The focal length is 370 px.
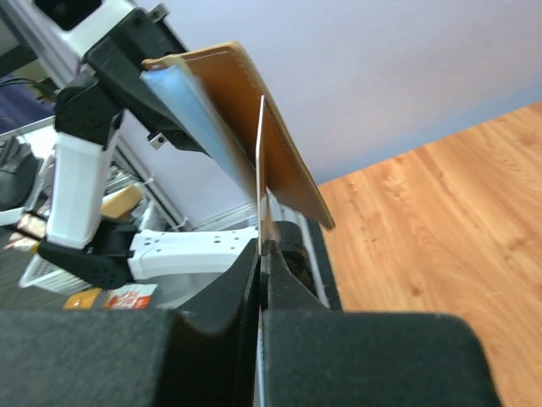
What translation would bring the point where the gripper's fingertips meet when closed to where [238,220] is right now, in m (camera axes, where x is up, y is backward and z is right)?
(-0.020, -0.712, -0.073)

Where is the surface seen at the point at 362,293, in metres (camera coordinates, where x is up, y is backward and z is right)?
(-0.146, -0.586, 0.147)

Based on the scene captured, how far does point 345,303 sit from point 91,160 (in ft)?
1.384

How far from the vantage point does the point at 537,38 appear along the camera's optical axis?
2.307ft

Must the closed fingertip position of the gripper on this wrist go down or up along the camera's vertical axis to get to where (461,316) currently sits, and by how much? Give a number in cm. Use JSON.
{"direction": "down", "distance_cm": 13.7}

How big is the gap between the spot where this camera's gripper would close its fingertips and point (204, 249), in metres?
0.402

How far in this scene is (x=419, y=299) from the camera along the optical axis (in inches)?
21.18

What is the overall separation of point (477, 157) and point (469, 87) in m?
0.164

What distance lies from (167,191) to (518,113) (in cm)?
78.4

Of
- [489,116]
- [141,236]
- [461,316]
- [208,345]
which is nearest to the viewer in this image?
[208,345]

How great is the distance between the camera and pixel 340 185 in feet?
2.655

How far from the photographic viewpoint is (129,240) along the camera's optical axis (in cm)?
54.8

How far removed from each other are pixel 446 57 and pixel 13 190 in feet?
2.586

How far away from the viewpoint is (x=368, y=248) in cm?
64.8

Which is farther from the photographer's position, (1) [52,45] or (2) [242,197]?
(2) [242,197]

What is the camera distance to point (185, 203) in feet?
2.888

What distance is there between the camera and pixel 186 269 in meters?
0.549

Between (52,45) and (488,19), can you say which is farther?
(488,19)

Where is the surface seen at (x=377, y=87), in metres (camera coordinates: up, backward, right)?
(0.238, -0.742, 0.219)

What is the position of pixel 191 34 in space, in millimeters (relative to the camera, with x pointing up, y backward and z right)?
(306, -658, -143)

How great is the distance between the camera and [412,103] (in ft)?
2.516

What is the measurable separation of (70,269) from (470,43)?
2.655 feet

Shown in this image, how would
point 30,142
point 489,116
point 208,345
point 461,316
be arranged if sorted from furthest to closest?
1. point 489,116
2. point 30,142
3. point 461,316
4. point 208,345

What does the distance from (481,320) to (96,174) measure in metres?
0.528

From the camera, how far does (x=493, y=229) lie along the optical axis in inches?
22.53

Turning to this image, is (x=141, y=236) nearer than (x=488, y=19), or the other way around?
(x=141, y=236)

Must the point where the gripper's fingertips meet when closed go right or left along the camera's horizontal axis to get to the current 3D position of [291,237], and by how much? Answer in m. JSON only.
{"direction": "right", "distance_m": 0.034}
